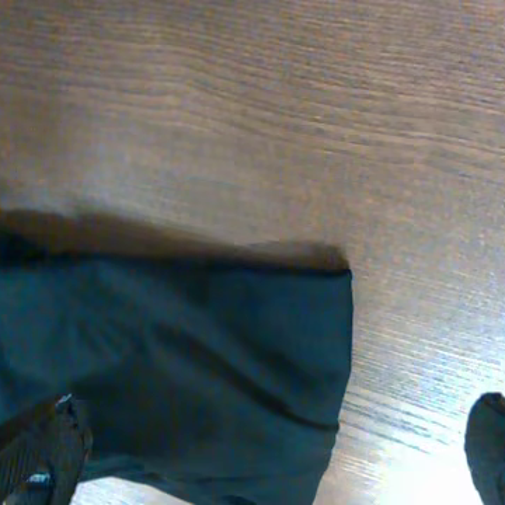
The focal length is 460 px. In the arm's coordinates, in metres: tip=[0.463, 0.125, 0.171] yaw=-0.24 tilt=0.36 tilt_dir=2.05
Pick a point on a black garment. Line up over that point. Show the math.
Black garment: pixel (197, 348)
Where the gripper would land: (350, 264)
Error right in the picture ≈ -0.086 m
Error up in the picture ≈ -0.052 m
Picture right, in the arm's axes = (cos(yaw), sin(yaw)) = (cos(-0.24), sin(-0.24)) = (0.971, -0.238)
Picture up, in the arm's axes = (-sin(yaw), cos(yaw)) = (0.238, 0.971)
Move = error right × picture right + error up × picture up = -0.086 × (0.971, -0.238) + (-0.052) × (0.238, 0.971) = (-0.096, -0.030) m
Target = tip + move = (0.463, 0.125) + (-0.096, -0.030) = (0.367, 0.095) m
Distance to move = √((-0.096)² + (-0.030)²) = 0.101 m
Lined up before the move (within 0.02 m)? 0.101 ≥ 0.02, so no
